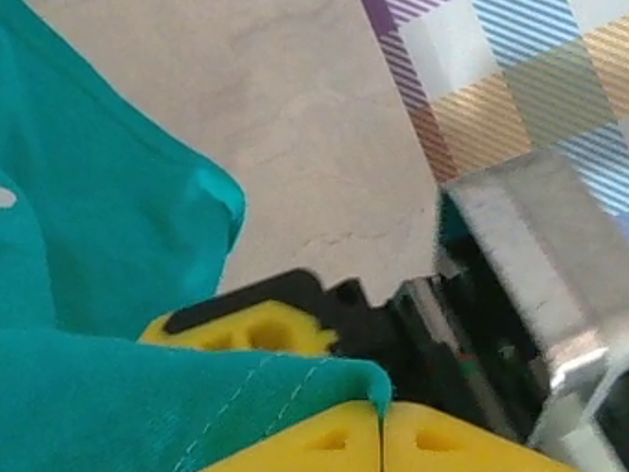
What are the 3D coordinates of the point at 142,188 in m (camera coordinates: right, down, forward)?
(-0.098, -0.028, 0.428)

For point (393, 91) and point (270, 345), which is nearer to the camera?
point (270, 345)

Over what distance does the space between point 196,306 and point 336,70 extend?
1.557 ft

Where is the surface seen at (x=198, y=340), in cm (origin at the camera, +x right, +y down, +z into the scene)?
(-2.6, 2.3, 16.9)

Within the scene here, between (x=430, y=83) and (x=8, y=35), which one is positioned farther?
(x=430, y=83)

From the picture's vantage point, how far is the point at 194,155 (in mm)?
454

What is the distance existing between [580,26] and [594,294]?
0.615m

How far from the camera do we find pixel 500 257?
11.7 cm

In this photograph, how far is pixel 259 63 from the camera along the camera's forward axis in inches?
21.34

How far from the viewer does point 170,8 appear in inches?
19.16

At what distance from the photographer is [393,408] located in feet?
0.290

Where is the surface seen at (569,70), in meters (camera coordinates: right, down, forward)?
(0.246, -0.159, 0.670)

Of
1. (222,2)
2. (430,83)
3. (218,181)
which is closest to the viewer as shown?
(218,181)

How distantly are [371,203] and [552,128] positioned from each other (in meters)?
0.225

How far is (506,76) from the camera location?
706 mm

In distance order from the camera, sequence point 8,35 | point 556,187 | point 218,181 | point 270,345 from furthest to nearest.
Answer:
point 218,181 > point 8,35 > point 270,345 > point 556,187

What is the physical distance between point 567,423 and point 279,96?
1.491 feet

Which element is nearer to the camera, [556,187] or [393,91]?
[556,187]

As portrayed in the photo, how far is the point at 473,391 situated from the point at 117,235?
288 mm

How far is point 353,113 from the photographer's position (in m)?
0.621

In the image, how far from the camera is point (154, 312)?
410 millimetres

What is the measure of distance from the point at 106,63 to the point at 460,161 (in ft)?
1.416

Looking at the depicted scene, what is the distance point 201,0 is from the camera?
513mm
